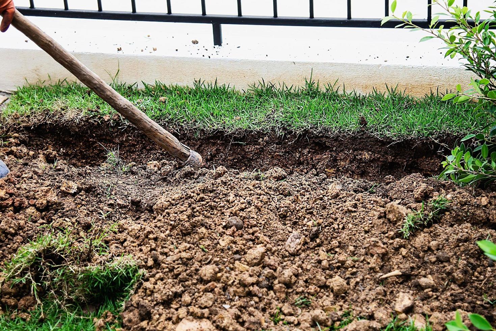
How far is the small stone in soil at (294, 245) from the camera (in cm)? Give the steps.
Edges: (301, 234), (289, 253)
Real size ~ 12.5 cm
Size in pixels = sqrt((301 - 289)**2 + (253 - 234)**2) = 22 px
Focal length ~ 450 px
Distance = focal length * real size / size in pixels = 450 * 12.5 / 22 = 255.7 cm
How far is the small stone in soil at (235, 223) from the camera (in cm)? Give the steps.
Edges: (225, 223), (243, 223)
Real size ~ 10.2 cm
Size in pixels = 243 - 225 = 18 px
Distance = focal length * real size / size in pixels = 450 * 10.2 / 18 = 255.0 cm
